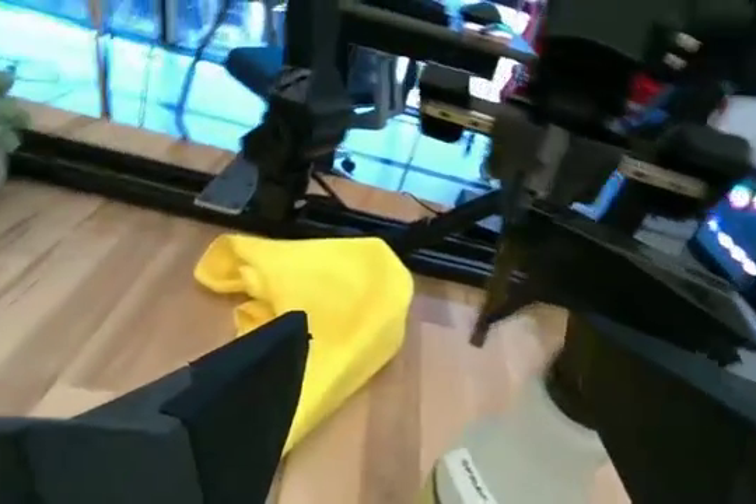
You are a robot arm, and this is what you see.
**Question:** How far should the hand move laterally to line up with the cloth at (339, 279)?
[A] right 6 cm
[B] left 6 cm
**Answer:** B

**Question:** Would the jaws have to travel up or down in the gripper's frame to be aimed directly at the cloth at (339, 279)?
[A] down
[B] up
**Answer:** A

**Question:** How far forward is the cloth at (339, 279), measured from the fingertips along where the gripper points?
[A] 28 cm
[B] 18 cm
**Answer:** A

